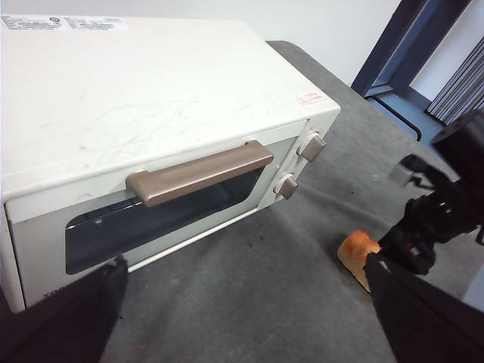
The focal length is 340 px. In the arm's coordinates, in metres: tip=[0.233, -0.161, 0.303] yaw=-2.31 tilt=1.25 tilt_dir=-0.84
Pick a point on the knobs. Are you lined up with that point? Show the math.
Knobs: at (288, 187)
Going straight down, the gripper lands at: (206, 355)
Offset right in the picture ~ 0.111 m
Offset up in the picture ~ 0.280 m
Picture right, in the arm's axes = (cos(yaw), sin(yaw)) = (cos(-2.31), sin(-2.31)) = (-0.674, -0.739)
Picture up, in the arm's axes = (-sin(yaw), cos(yaw)) = (0.739, -0.674)
Move = offset right * picture right + offset up * picture up = 0.111 * (-0.674, -0.739) + 0.280 * (0.739, -0.674) = (0.132, -0.271) m
Goal = tip + move = (0.233, -0.161) + (0.132, -0.271) = (0.365, -0.432) m
Distance to move = sqrt(0.132**2 + (-0.271)**2) = 0.301 m
Lined up (within 0.02 m)? 0.301 >= 0.02, so no
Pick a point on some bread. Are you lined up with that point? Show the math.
Bread: at (357, 258)
Going straight down, the gripper lands at: (206, 355)
Offset right in the picture ~ 0.234 m
Offset up in the picture ~ 0.232 m
Picture right, in the arm's axes = (cos(yaw), sin(yaw)) = (cos(-2.31), sin(-2.31)) = (-0.674, -0.739)
Picture up, in the arm's axes = (-sin(yaw), cos(yaw)) = (0.739, -0.674)
Move = offset right * picture right + offset up * picture up = 0.234 * (-0.674, -0.739) + 0.232 * (0.739, -0.674) = (0.014, -0.329) m
Goal = tip + move = (0.233, -0.161) + (0.014, -0.329) = (0.247, -0.490) m
Distance to move = sqrt(0.014**2 + (-0.329)**2) = 0.329 m
Lined up (within 0.02 m)? 0.329 >= 0.02, so no
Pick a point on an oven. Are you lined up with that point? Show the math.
Oven: at (152, 99)
Going straight down, the gripper lands at: (206, 355)
Offset right in the picture ~ -0.069 m
Offset up in the picture ~ 0.198 m
Picture right, in the arm's axes = (cos(yaw), sin(yaw)) = (cos(-2.31), sin(-2.31)) = (-0.674, -0.739)
Picture up, in the arm's axes = (-sin(yaw), cos(yaw)) = (0.739, -0.674)
Move = offset right * picture right + offset up * picture up = -0.069 * (-0.674, -0.739) + 0.198 * (0.739, -0.674) = (0.193, -0.082) m
Goal = tip + move = (0.233, -0.161) + (0.193, -0.082) = (0.426, -0.243) m
Distance to move = sqrt(0.193**2 + (-0.082)**2) = 0.210 m
Lined up (within 0.02 m)? 0.210 >= 0.02, so no
